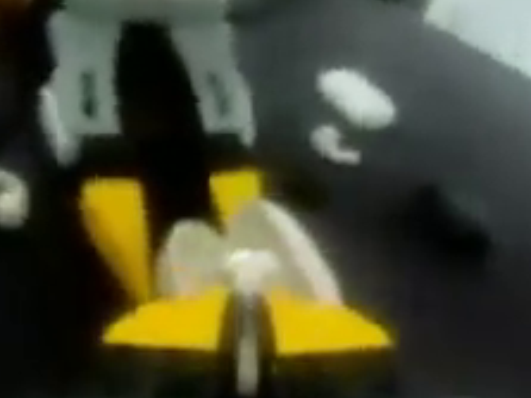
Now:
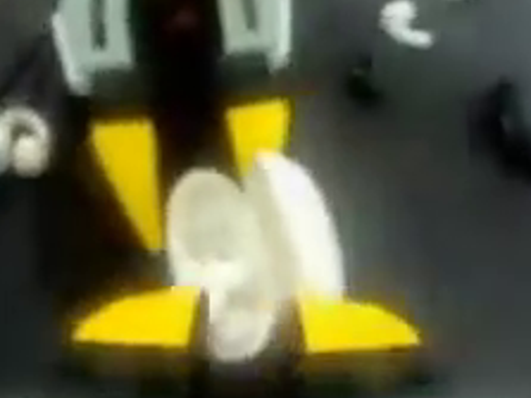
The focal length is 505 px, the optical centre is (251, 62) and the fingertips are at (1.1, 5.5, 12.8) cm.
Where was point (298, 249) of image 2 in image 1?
[303, 271]
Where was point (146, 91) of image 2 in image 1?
[132, 159]
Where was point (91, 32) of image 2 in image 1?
[81, 104]
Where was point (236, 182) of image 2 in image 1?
[223, 235]
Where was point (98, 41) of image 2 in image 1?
[87, 112]
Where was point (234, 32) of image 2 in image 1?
[209, 116]
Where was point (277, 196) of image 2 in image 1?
[279, 230]
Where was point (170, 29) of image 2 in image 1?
[140, 121]
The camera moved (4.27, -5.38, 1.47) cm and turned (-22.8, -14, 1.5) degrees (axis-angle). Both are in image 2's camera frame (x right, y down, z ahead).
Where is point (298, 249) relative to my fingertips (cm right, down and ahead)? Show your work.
In image 1: (303, 271)
Lens distortion: significant, but it mostly cancels in the depth
With the camera's turn undone = (303, 271) rotated by (22.8, 14, -1.5) degrees = (429, 61)
Disparity in y = 61 - 249 = -188 px
Pixels from centre = 61 - 62 = -1 px
Depth = (focal length × move down - pixels from centre × move ahead) / disparity = (505 × (-5.38) - (-1) × 1.47) / (-188) = (-2716.9 - (-1.47)) / (-188) = -2715.43 / (-188) = 14.4 cm
Right of the camera ≈ 1.4 cm
Down from the camera ≈ 5.6 cm
Offset = (right, down, depth) - fingertips = (1.4, 5.6, 14.4) - (1.1, 5.5, 12.8) = (0.3, 0.1, 1.6) cm
Between the fingers? no
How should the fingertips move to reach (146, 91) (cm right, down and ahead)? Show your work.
In image 1: (132, 159)
Lens distortion: small
With the camera's turn undone = (132, 159) rotated by (22.8, 14, -1.5) degrees = (259, -44)
Disparity in y = -44 - 91 = -135 px
Pixels from centre = -44 - 62 = -106 px
Depth = (focal length × move down - pixels from centre × move ahead) / disparity = (505 × (-5.38) - (-106) × 1.47) / (-135) = (-2716.9 - (-155.82)) / (-135) = -2561.08 / (-135) = 19.0 cm
Right of the camera = (x - centre x) × depth / focal length = (146 - 251) × 19.0 / 505 = -4.0 cm
Down from the camera = (y - centre y) × depth / focal length = (91 - 62) × 19.0 / 505 = 1.1 cm
Offset = (right, down, depth) - fingertips = (-4.0, 1.1, 19.0) - (1.1, 5.5, 12.8) = (-5.1, -4.4, 6.2) cm
Between the fingers? no
